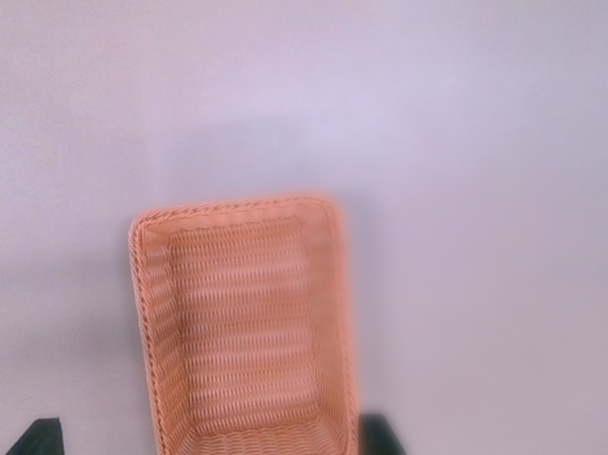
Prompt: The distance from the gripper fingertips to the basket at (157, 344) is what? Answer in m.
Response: Something like 0.447 m.

